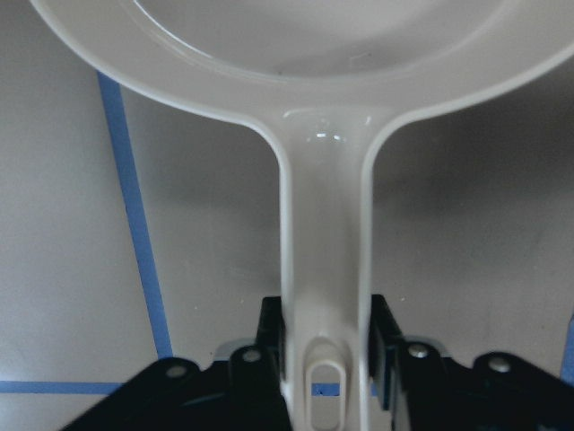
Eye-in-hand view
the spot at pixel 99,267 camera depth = 9.2 in
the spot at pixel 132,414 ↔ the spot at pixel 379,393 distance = 2.9 in
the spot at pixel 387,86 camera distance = 6.8 in
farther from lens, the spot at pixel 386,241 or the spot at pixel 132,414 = The spot at pixel 386,241
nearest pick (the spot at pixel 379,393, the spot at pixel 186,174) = The spot at pixel 379,393
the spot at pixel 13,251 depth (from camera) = 9.2 in
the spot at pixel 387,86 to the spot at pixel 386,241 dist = 3.2 in
